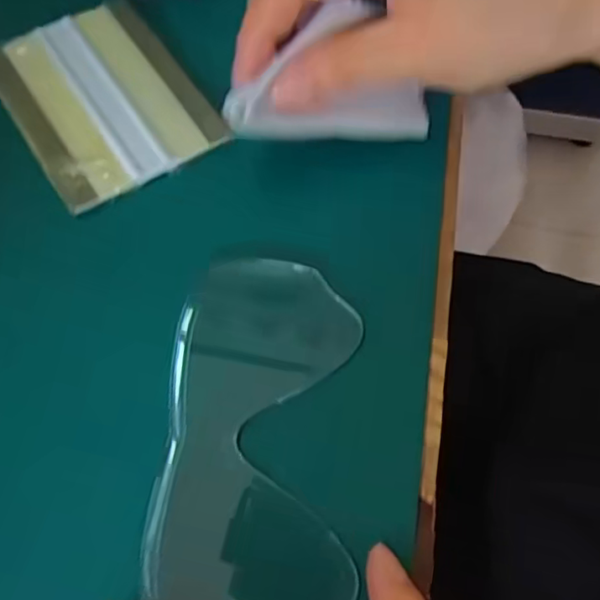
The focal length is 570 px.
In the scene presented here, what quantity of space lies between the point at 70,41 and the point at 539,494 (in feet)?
1.10

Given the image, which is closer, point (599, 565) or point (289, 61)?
point (289, 61)

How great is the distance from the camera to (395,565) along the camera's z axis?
171 millimetres

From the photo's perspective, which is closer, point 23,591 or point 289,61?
point 289,61

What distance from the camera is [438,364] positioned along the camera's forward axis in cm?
21.9

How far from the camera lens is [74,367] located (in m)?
0.37

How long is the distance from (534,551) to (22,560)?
0.912 feet

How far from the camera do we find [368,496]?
0.640 ft

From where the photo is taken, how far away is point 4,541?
12.43 inches

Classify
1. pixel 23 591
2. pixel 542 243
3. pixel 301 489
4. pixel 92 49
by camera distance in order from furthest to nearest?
pixel 542 243 > pixel 23 591 > pixel 92 49 > pixel 301 489

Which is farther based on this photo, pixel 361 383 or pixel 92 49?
pixel 92 49

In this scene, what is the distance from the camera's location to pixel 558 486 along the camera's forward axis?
31.9 cm

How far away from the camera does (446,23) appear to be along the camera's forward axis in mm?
199

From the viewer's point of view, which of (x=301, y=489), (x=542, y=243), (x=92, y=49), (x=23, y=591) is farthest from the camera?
(x=542, y=243)

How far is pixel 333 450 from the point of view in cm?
20.1

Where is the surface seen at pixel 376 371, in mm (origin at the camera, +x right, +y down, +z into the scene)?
(29, 27, 214)

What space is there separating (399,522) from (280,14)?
0.18m

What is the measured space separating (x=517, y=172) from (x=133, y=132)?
0.56 meters

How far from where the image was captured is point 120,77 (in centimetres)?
26.3

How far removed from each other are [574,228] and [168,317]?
102.6 centimetres

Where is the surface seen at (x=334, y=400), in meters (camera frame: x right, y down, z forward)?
(0.013, 0.037, 0.208)

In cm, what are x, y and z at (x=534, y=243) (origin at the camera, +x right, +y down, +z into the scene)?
(49.2, -11.7, 120.2)

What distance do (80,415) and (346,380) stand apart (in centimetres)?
21.7
